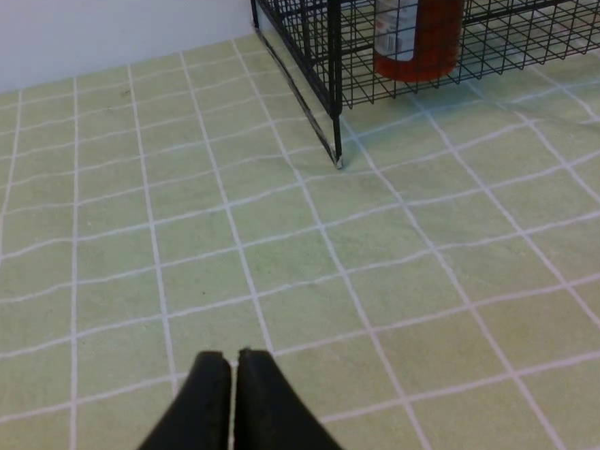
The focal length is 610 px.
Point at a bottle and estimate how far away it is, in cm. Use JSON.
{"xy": [417, 18], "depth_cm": 34.9}
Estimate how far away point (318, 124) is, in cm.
42.9
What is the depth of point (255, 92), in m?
0.477
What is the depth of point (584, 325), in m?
0.276
